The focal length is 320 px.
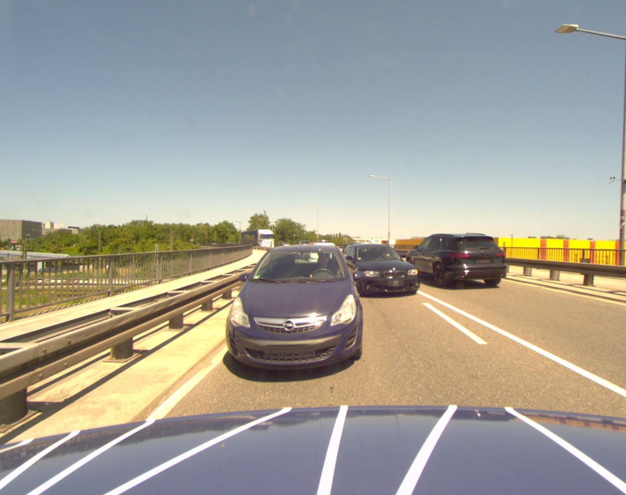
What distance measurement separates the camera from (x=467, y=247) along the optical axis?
8622 millimetres

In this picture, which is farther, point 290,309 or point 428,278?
point 428,278

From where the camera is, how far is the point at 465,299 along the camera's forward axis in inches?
326

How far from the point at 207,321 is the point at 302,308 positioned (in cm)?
337

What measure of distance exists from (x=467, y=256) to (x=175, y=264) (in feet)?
30.7

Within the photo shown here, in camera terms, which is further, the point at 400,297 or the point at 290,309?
the point at 400,297

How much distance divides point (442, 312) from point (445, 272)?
2524mm

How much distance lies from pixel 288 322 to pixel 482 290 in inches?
317

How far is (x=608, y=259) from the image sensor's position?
34.3 ft

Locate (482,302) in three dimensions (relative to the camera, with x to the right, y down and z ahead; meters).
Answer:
(4.36, 1.42, 7.79)

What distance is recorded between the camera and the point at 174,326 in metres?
4.70

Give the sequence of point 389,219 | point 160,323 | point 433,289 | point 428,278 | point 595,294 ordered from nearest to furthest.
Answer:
1. point 160,323
2. point 595,294
3. point 433,289
4. point 428,278
5. point 389,219

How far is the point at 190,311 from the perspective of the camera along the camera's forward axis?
5281mm

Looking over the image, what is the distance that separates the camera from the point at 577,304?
23.7ft

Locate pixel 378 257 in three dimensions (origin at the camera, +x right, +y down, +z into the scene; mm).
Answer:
(2203, 327, 10380)

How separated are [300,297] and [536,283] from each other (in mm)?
9739

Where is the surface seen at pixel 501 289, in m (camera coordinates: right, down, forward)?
(5.59, 1.24, 8.94)

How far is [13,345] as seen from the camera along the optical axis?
5082mm

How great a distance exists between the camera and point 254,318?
3704 mm

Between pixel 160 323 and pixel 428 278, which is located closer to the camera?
pixel 160 323

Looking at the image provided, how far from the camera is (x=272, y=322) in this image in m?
3.55

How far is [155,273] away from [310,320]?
796 cm

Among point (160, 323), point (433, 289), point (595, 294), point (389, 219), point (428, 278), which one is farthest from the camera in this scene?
point (389, 219)
